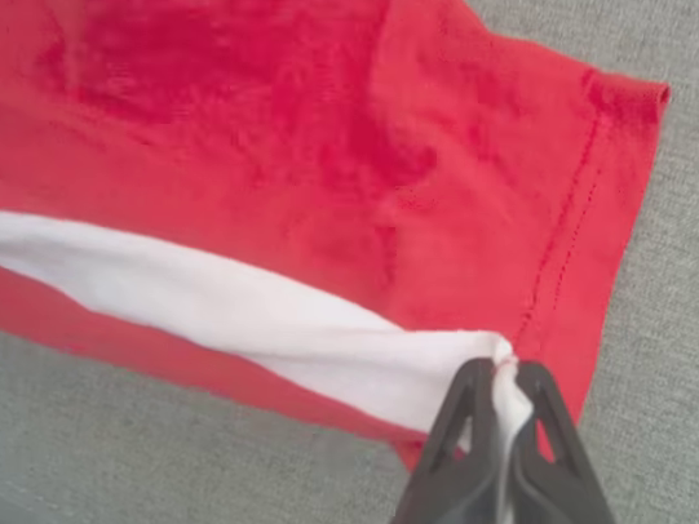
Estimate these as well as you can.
**Question:** Determine whether pixel (32, 131) or pixel (678, 497) is closer to the camera. Reply in plain English.
**Answer:** Pixel (678, 497) is closer.

**Question:** How far from the camera would you say pixel (181, 390) is? Reply in plain English.
**Answer:** It's about 19.3 centimeters away.

**Question:** For this image, determine the depth of pixel (446, 62). Reply in plain English.
**Answer:** 16.6 centimeters from the camera.

**Question:** What's the range from the camera to pixel (308, 502)? Reply in plain English.
**Answer:** Roughly 17.4 centimeters.

**Question:** Estimate the true distance between pixel (275, 474) and pixel (678, 497). Reply in plain English.
**Answer:** It's about 10.6 centimeters.

